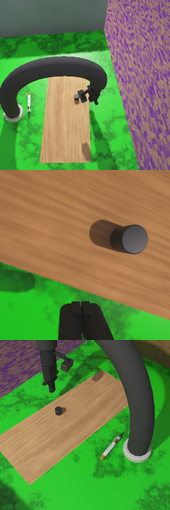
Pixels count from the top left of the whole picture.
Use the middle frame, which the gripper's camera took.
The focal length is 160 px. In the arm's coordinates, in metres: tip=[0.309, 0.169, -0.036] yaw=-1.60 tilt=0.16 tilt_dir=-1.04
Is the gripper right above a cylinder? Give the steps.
Cylinder: at (129, 239)
Spot straight below the gripper: (69, 291)
Error right in the image ≈ 0.048 m
Error up in the image ≈ 0.052 m
Image right, in the arm's axes = (cos(yaw), sin(yaw)) = (cos(-1.60), sin(-1.60)) = (-0.029, -1.000)
Image up, in the arm's axes = (-sin(yaw), cos(yaw)) = (1.000, -0.029)
Move = error right × image right + error up × image up = 0.048 × (-0.029, -1.000) + 0.052 × (1.000, -0.029) = (0.051, -0.050) m
Target = tip + move = (0.309, 0.169) + (0.051, -0.050) = (0.360, 0.119) m
Distance to move = √(0.051² + (-0.050)²) = 0.071 m
Lined up (within 0.02 m)? 0.071 ≥ 0.02, so no
